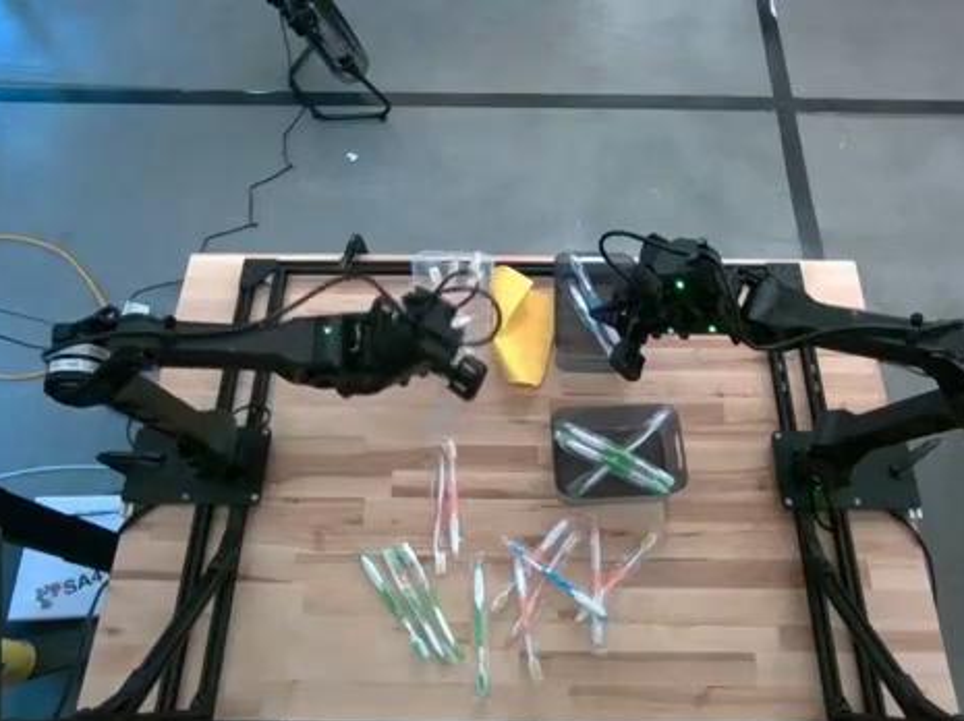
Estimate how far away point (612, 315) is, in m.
0.909
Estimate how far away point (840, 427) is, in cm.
90.1
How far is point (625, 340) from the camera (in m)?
0.855
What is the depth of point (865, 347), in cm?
71.4
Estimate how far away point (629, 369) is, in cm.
85.7
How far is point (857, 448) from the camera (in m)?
0.884
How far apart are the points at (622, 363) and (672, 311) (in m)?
0.090
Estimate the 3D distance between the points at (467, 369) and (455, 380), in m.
0.025
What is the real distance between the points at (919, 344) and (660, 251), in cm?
33.7
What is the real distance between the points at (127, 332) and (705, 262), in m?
0.614
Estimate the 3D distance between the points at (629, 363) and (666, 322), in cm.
7.1
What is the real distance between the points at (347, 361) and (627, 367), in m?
0.355
